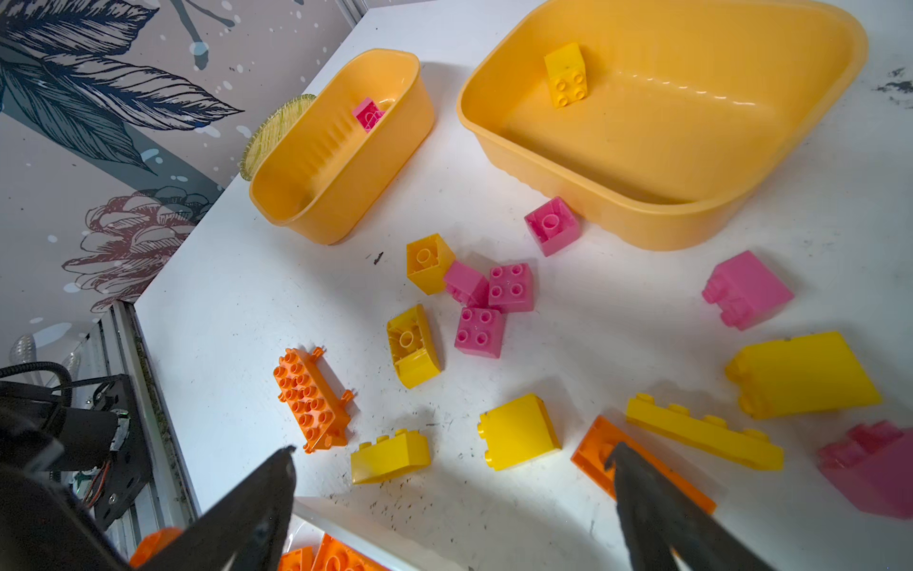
### longest dimension the yellow brick seen at <385, 460>
Give it in cm.
Maybe 5.6 centimeters.

### Which of these two is further from the camera: the yellow block seen at <797, 375>, the yellow brick seen at <385, 460>?
I'd go with the yellow brick.

### Straight-line distance, the yellow brick seen at <385, 460> to the yellow block seen at <797, 375> in cm?
Looks like 23.6 centimeters.

